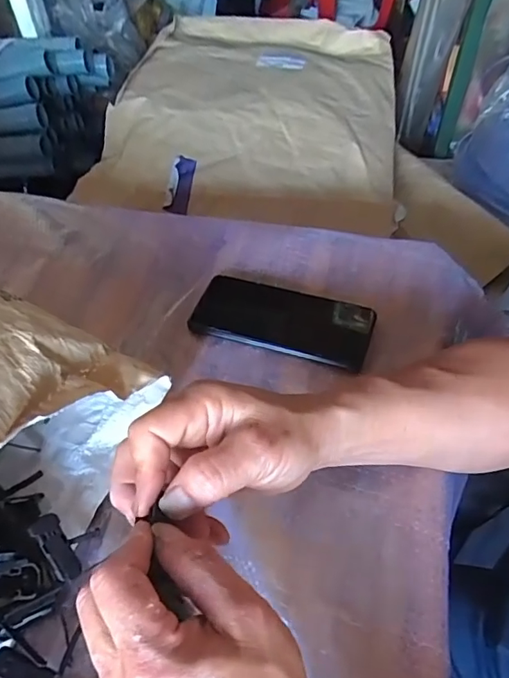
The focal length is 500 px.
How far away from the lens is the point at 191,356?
1.481ft

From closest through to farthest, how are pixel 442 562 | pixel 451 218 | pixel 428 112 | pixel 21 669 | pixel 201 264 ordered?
1. pixel 21 669
2. pixel 442 562
3. pixel 201 264
4. pixel 451 218
5. pixel 428 112

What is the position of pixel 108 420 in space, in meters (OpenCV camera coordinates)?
(-0.117, 0.067, 0.388)

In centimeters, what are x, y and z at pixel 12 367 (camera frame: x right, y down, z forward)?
(-15.1, 1.9, 30.5)

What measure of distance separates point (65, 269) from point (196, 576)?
1.317ft

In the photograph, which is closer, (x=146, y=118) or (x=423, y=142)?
(x=146, y=118)

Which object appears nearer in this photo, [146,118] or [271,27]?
[146,118]

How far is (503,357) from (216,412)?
0.216 metres

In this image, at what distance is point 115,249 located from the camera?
54.6 centimetres

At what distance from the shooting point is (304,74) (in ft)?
3.313

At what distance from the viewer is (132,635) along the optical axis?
0.580ft

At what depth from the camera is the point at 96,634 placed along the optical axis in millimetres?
195

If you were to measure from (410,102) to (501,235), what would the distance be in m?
0.417

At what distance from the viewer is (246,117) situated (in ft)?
2.849

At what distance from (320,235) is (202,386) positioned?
336 mm

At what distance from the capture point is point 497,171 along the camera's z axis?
0.856 m

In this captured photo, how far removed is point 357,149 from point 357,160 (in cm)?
2.2

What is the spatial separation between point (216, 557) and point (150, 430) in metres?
0.073

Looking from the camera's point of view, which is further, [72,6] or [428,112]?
[428,112]

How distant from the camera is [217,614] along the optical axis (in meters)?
0.192

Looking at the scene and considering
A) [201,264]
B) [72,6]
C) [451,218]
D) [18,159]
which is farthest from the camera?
[72,6]

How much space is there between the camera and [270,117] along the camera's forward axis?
890 mm

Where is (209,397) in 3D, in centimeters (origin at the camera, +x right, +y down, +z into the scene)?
(-2.4, 3.3, 26.5)
